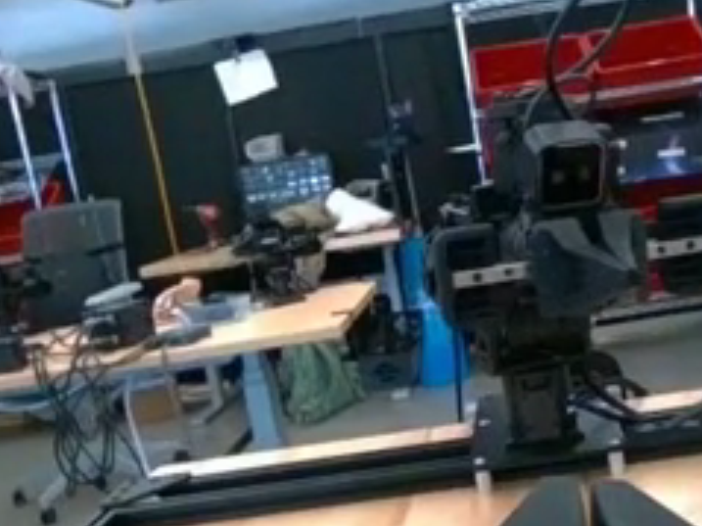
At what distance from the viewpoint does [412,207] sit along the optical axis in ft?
15.074

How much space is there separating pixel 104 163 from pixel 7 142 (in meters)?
0.496

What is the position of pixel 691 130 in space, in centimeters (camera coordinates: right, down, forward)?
(155.3, -60.7, 423.8)

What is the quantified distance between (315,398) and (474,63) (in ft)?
5.847

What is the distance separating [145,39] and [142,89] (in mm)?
293

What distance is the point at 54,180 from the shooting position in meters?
5.134

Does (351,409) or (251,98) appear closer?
(351,409)

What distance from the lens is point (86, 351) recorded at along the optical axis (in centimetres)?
229.3

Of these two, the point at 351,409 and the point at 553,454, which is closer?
the point at 553,454

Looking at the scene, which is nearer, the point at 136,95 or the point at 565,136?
the point at 565,136

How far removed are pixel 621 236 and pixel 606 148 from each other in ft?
0.217

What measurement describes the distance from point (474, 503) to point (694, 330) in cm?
416.9

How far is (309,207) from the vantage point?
4.160 meters

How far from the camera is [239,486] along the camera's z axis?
83.9 centimetres

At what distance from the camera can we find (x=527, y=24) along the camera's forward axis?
4.673 meters

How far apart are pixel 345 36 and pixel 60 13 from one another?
1.479 m

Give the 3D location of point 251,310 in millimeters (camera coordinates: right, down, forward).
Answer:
(-254, 130, 2592)

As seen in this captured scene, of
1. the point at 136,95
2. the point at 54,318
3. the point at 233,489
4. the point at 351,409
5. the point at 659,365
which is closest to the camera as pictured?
the point at 233,489

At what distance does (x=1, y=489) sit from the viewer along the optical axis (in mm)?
4118

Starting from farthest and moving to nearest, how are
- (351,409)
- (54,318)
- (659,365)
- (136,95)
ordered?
(136,95) → (659,365) → (351,409) → (54,318)

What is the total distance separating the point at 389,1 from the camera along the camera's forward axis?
5021mm

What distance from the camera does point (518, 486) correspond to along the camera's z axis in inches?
28.97

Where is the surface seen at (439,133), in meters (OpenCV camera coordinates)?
(0.446, -0.626, 4.743)
